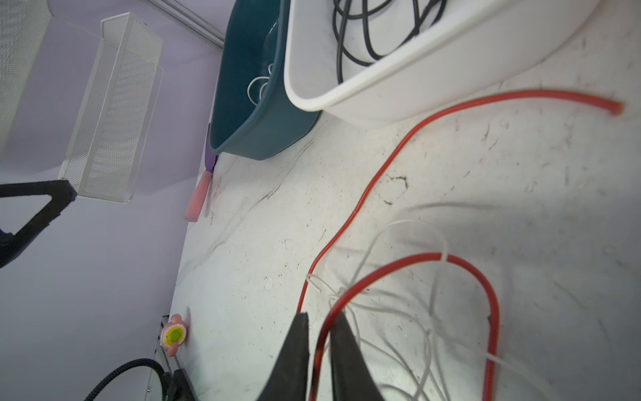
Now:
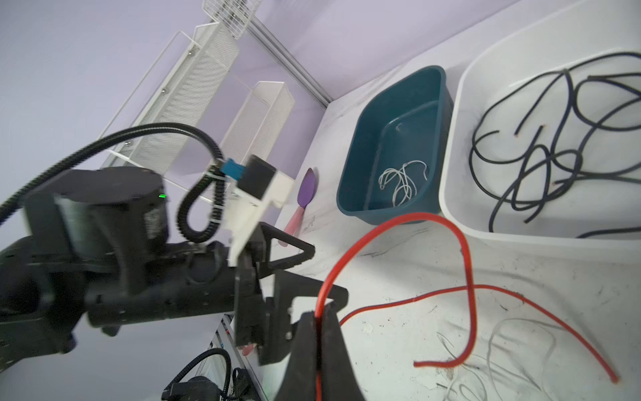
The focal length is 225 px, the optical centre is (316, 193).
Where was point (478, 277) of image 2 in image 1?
[361, 176]
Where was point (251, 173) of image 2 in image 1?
moved
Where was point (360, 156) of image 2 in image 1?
[237, 80]
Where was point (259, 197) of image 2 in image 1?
out of view
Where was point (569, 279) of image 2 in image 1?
[451, 133]
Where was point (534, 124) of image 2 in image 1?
out of view
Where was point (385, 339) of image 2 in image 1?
[284, 289]
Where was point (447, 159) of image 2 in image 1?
[291, 22]
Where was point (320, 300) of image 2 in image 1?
moved
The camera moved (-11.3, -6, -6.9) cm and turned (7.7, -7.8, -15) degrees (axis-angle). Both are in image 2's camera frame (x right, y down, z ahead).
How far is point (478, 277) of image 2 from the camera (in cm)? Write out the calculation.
Match in image 1: (361, 176)
Lens distortion: small
Corrected for the turn = (361, 176) rotated by (-7.7, 7.8, 15) degrees = (393, 223)
Disparity in x = 393 − 478 = -85 px
Pixels from centre = 393 − 316 = 77 px
Depth = (focal length × move right − pixels from centre × move ahead) ÷ disparity = (225 × (-11.3) − 77 × (-6.9)) ÷ (-85) = (-2542.5 − (-531.3)) ÷ (-85) = -2011.2 ÷ (-85) = 23.7 cm
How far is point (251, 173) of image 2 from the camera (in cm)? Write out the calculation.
Match in image 1: it moved, so can't triangulate
Depth by eye ≈ 19.5 cm
